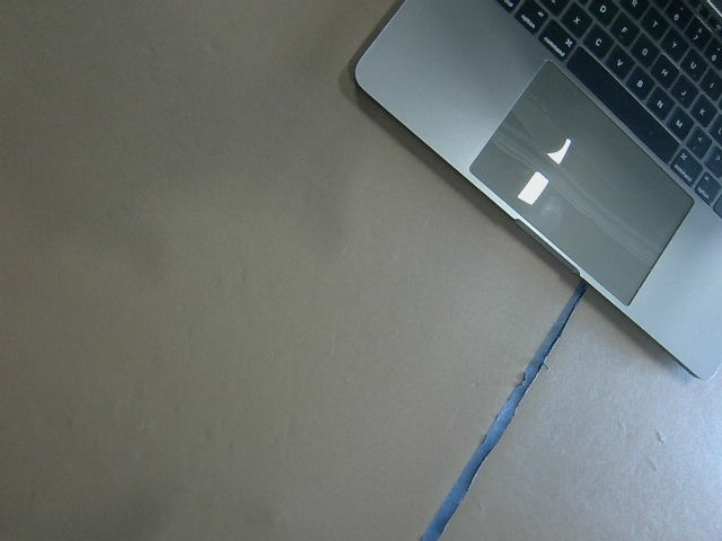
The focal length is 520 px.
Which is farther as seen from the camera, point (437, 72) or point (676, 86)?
point (676, 86)

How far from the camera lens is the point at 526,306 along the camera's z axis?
12.54 inches

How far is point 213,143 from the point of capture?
0.895ft

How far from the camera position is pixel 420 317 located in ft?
0.993

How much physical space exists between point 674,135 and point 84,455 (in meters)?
0.394

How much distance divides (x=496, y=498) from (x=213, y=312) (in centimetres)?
20.1

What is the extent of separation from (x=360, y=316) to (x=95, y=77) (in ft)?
0.596

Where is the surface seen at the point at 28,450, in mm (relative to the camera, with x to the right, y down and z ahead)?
(-163, 87, 256)

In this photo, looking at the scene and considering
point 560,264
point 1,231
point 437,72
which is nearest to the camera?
point 1,231

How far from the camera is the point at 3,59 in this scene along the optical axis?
249 millimetres

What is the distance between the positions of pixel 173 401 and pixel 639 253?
292 mm

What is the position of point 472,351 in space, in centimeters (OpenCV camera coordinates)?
(6.5, 4.6, 31.1)

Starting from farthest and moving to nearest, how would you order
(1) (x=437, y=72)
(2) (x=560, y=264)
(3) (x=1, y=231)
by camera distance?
1. (2) (x=560, y=264)
2. (1) (x=437, y=72)
3. (3) (x=1, y=231)

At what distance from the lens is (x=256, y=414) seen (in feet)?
0.924

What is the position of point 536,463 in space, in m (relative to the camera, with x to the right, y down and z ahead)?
(0.108, 0.117, 0.323)

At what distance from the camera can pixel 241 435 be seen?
28.0cm

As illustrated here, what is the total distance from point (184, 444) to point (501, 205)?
22.1cm

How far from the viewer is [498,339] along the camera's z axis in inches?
12.39

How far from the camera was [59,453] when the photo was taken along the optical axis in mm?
259

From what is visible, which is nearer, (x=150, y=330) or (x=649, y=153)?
(x=150, y=330)

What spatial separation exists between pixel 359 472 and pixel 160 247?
0.538 ft

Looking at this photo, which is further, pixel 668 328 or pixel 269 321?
pixel 668 328

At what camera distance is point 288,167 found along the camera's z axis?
282 millimetres
